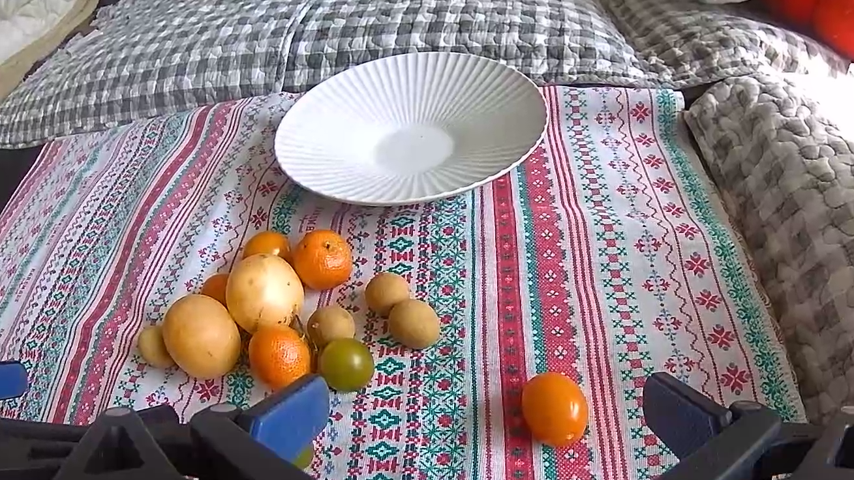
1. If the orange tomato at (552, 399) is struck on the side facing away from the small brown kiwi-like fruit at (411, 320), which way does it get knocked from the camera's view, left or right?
Left.
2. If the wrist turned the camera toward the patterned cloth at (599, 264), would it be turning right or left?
Right.
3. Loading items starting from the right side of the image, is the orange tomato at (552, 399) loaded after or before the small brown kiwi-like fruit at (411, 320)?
Before.
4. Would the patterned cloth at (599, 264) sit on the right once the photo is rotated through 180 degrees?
No.
